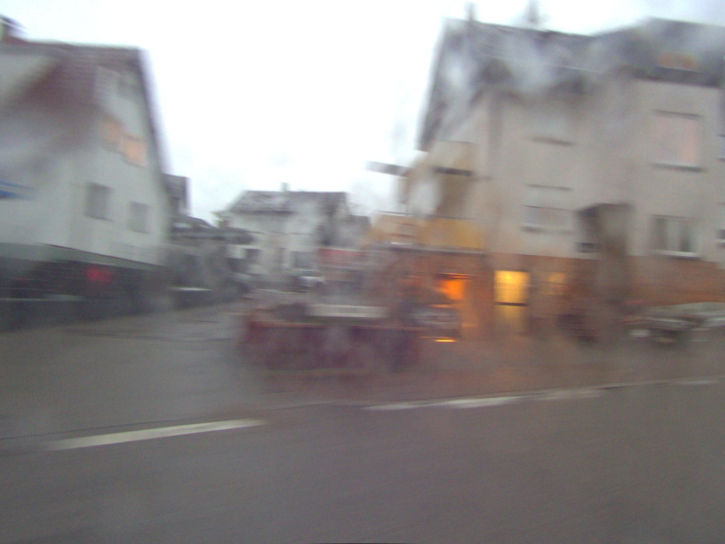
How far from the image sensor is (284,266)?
983cm

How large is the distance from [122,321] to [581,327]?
12.4 metres

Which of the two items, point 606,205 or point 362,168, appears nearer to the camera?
point 362,168

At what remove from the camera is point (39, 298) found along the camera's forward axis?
12.0 metres

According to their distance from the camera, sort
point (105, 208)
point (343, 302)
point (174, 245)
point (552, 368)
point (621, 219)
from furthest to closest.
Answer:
point (174, 245) → point (105, 208) → point (621, 219) → point (552, 368) → point (343, 302)

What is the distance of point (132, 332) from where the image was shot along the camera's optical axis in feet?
31.2

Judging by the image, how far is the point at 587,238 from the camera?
48.1 ft

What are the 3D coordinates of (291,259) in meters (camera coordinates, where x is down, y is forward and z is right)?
(-0.26, 9.83, -1.56)

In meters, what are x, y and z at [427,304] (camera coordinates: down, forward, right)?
(0.88, 12.35, 1.81)

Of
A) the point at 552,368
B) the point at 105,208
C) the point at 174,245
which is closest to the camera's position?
the point at 552,368

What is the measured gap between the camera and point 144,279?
44.0ft

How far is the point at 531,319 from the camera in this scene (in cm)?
1402

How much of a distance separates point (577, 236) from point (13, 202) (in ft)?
49.6

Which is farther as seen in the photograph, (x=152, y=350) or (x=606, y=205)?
(x=606, y=205)

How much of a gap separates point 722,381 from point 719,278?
361 inches

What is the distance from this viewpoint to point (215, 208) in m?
39.2

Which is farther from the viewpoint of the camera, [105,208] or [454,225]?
[105,208]

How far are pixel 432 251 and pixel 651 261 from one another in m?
6.45

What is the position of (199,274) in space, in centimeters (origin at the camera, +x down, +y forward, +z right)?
(11, 1982, -723)

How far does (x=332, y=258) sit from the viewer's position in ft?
22.1

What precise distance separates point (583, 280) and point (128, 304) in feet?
45.9

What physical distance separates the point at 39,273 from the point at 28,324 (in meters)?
1.09

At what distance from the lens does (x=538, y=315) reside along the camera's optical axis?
13.6 metres
